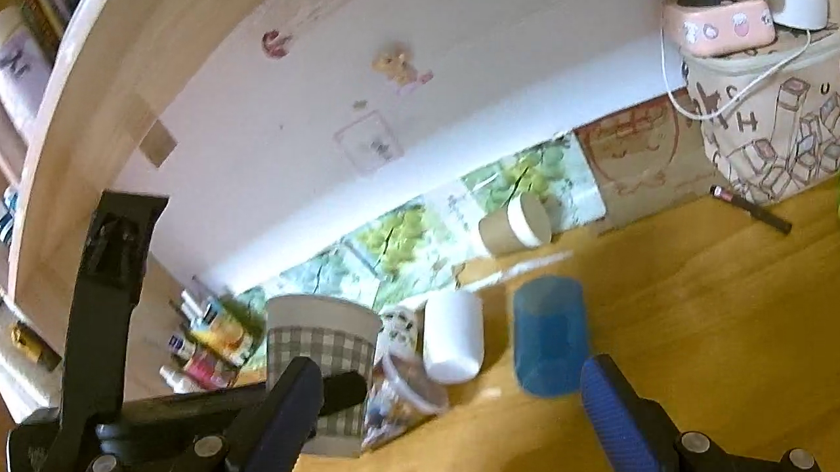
In a 1x2 grid whose cells are indexed by decreasing x, which cell contains the blue tumbler, column 0 or column 1?

Column 0

Assuming x increases rightward, does the blue tumbler have a smaller x-coordinate than the image's centre pixel?

No

